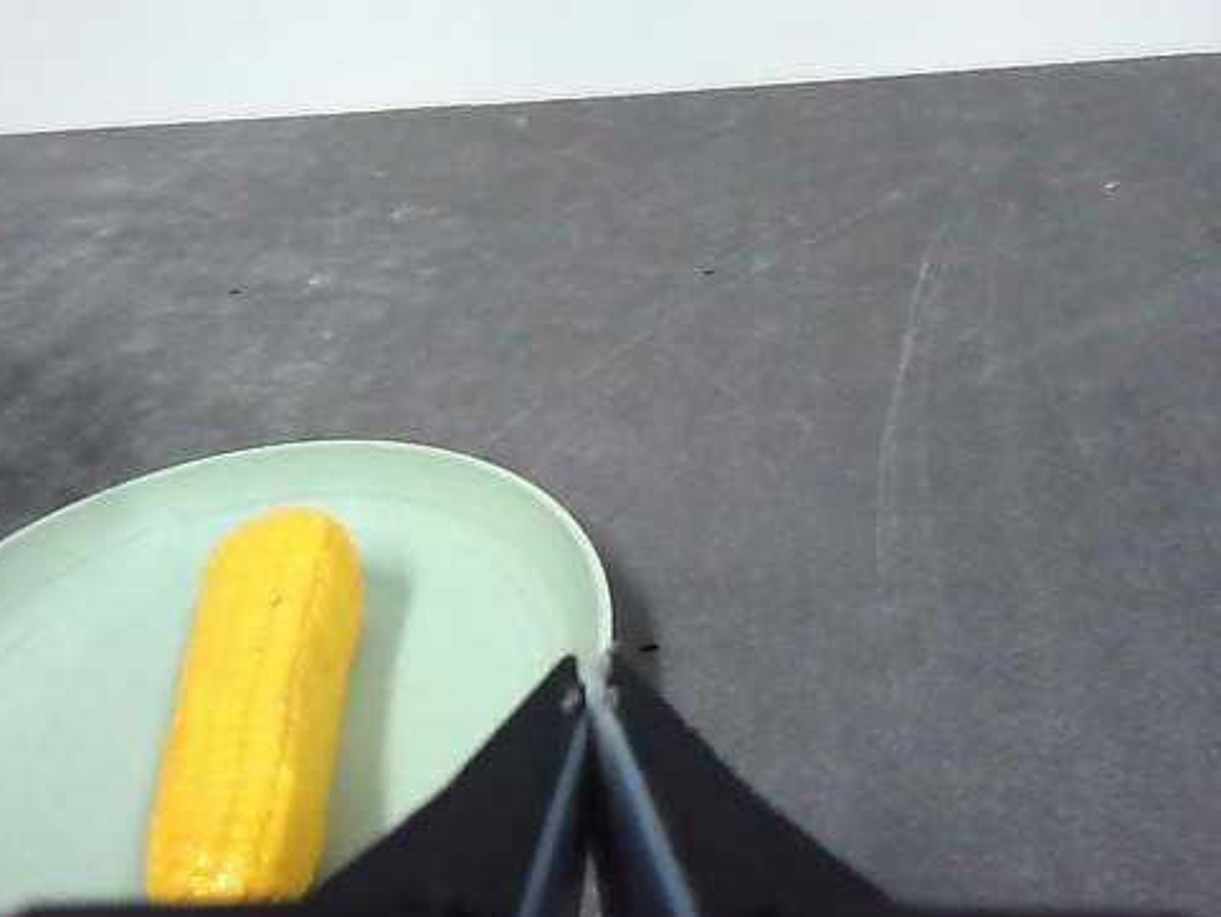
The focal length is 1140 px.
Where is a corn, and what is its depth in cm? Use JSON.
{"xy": [244, 789], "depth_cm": 23.8}
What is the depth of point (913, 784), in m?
0.267
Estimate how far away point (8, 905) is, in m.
0.259
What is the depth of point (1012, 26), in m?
0.715
